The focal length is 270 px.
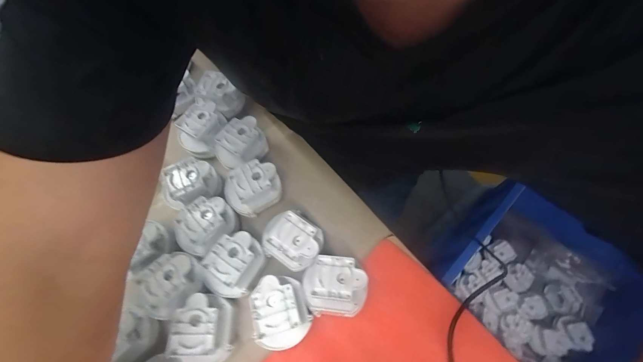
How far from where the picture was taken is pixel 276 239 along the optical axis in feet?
1.009

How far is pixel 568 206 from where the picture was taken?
0.204 m

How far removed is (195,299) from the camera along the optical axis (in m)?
0.280

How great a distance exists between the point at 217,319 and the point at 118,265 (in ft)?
0.409

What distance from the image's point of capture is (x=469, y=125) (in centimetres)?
20.9

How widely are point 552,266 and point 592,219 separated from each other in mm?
715

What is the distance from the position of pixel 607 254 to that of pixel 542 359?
35.5 centimetres

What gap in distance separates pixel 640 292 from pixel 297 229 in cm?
88.1

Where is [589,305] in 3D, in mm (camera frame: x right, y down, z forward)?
(674, 312, 685)

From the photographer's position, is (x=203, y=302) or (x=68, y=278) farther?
(x=203, y=302)

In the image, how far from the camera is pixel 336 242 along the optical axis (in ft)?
1.132

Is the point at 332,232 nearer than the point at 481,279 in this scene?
Yes

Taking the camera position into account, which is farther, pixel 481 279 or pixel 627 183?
pixel 481 279

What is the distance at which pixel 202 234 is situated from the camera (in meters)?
0.307

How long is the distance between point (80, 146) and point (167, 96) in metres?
0.066

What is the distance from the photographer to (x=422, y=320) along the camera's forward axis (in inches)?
11.74

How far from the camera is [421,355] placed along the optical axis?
11.10 inches

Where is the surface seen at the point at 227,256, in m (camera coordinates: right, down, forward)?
(-0.103, 0.083, 0.298)

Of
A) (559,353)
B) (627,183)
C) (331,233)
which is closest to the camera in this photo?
(627,183)

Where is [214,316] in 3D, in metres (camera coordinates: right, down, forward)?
(-0.108, 0.136, 0.274)

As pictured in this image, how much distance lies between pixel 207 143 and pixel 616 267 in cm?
102.9

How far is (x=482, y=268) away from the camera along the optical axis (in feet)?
2.321

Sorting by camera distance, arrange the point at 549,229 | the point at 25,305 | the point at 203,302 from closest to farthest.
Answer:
the point at 25,305 → the point at 203,302 → the point at 549,229
